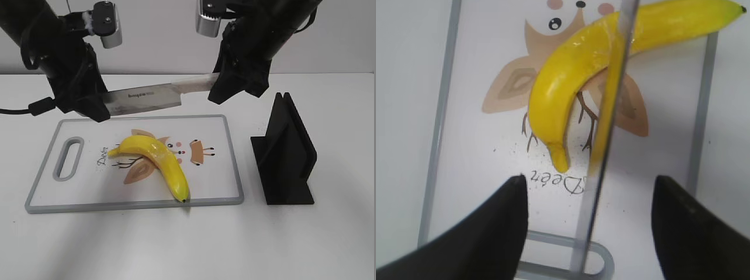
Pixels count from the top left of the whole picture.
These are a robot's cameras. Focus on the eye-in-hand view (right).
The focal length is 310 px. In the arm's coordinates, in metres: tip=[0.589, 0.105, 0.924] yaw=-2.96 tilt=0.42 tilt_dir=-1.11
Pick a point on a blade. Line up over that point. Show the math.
Blade: at (611, 119)
Going straight down, the gripper lands at: (608, 163)
Gap right in the image ≈ 0.003 m
Gap up in the image ≈ 0.036 m
Image right, in the arm's axes = (cos(yaw), sin(yaw)) = (cos(-2.96), sin(-2.96)) = (-0.984, -0.181)
Image up, in the arm's axes = (-sin(yaw), cos(yaw)) = (0.181, -0.984)
Move = gap right × image right + gap up × image up = 0.003 × (-0.984, -0.181) + 0.036 × (0.181, -0.984) = (0.004, -0.036) m
Target = tip + move = (0.589, 0.105) + (0.004, -0.036) = (0.593, 0.069) m
Length of the move = √(0.004² + (-0.036)²) = 0.036 m
Lined up already (within 0.02 m)? 0.036 ≥ 0.02, so no
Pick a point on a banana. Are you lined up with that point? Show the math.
Banana: at (569, 80)
Going straight down, the gripper lands at: (608, 163)
Gap right in the image ≈ -0.027 m
Gap up in the image ≈ 0.064 m
Image right, in the arm's axes = (cos(yaw), sin(yaw)) = (cos(-2.96), sin(-2.96)) = (-0.984, -0.181)
Image up, in the arm's axes = (-sin(yaw), cos(yaw)) = (0.181, -0.984)
Move = gap right × image right + gap up × image up = -0.027 × (-0.984, -0.181) + 0.064 × (0.181, -0.984) = (0.038, -0.058) m
Target = tip + move = (0.589, 0.105) + (0.038, -0.058) = (0.627, 0.047) m
Length of the move = √(0.038² + (-0.058)²) = 0.069 m
Lined up (within 0.02 m)? 0.069 ≥ 0.02, so no
